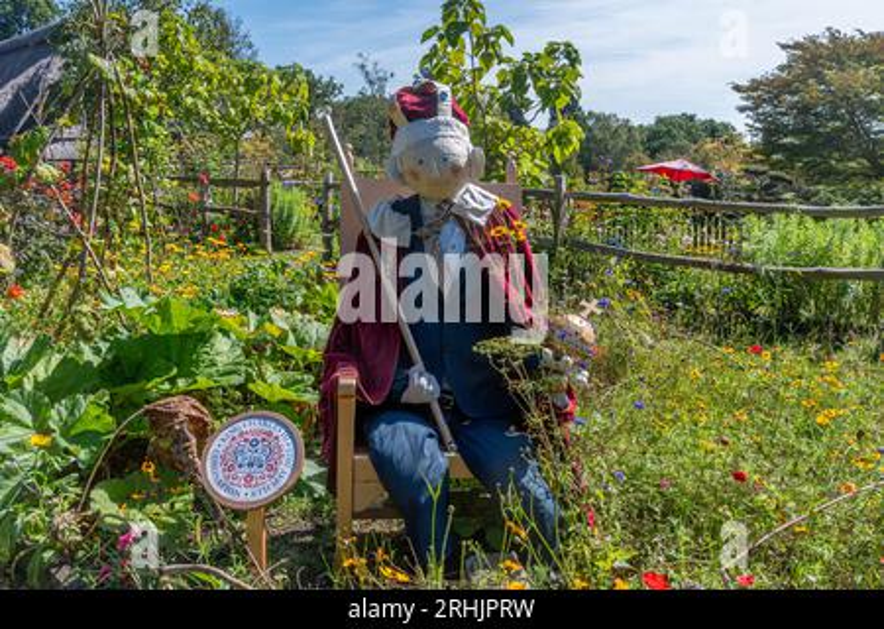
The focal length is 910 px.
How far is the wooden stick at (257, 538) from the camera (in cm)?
226.0
